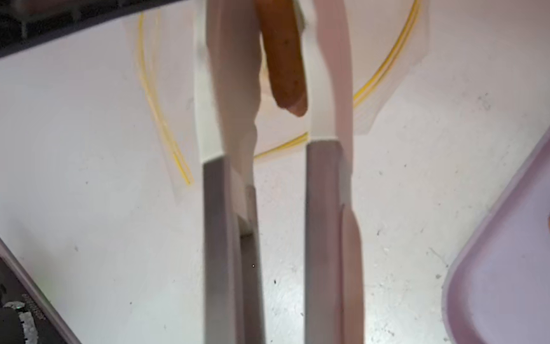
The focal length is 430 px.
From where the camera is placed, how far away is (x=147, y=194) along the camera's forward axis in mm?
358

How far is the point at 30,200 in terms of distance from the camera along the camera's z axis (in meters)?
0.471

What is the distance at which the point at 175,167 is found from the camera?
1.113ft

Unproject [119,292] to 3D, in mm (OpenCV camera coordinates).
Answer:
(-137, 100, 374)

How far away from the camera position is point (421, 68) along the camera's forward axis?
23.1cm

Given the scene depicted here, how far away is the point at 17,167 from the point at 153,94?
9.18 inches

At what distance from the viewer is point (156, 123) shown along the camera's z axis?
35.6cm

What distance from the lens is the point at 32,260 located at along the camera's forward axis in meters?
0.465

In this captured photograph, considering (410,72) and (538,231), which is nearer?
(538,231)

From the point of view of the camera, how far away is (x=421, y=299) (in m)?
0.220

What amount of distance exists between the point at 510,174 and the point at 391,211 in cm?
6.2

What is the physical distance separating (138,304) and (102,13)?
0.261m

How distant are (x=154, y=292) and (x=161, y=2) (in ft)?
0.785

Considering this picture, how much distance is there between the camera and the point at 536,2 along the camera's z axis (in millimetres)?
202

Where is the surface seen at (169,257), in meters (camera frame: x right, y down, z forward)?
(-0.083, 0.064, 0.339)

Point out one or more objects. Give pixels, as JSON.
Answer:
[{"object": "brown sausage", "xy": [281, 25]}]
